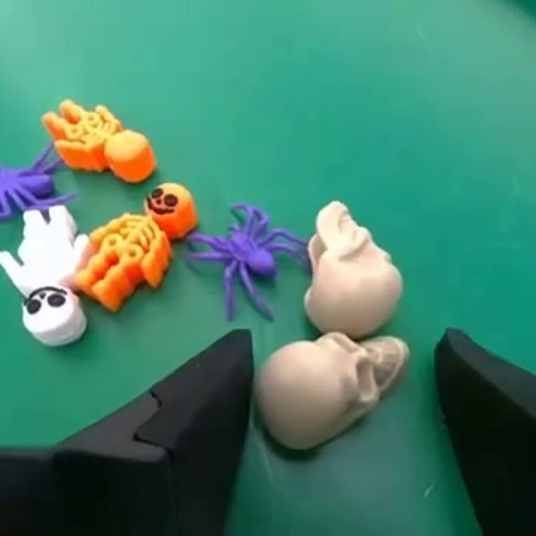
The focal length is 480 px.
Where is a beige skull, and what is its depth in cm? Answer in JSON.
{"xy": [323, 383], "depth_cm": 9.0}
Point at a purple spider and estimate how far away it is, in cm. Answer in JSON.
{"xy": [249, 255], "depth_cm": 11.7}
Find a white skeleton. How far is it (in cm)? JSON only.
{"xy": [49, 279], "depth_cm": 11.0}
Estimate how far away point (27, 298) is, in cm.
10.4
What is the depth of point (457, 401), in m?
0.092
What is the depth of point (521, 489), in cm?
7.2
